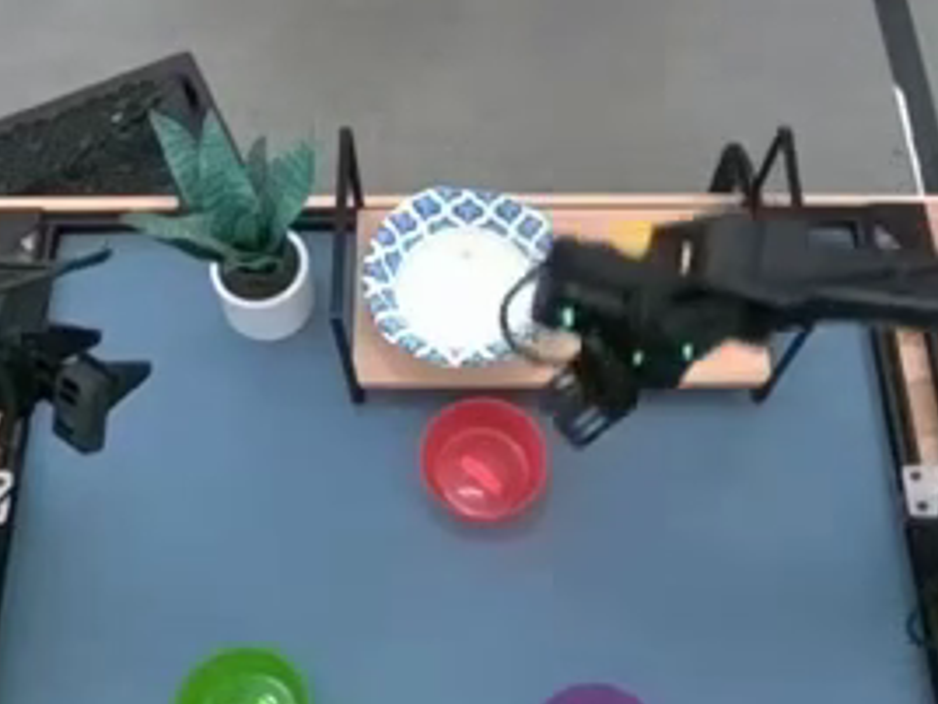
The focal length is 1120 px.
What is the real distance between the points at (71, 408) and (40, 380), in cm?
5.1
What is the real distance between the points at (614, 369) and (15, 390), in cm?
42.9
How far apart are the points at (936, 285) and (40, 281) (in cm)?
57.1
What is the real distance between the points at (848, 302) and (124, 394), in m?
0.504
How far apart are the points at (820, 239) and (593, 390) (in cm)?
21.3
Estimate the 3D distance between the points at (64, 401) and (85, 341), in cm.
13.2
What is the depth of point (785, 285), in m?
0.663
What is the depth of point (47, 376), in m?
0.783
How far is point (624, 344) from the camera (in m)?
0.815
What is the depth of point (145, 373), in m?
0.835
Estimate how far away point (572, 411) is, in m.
0.822
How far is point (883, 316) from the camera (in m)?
0.677
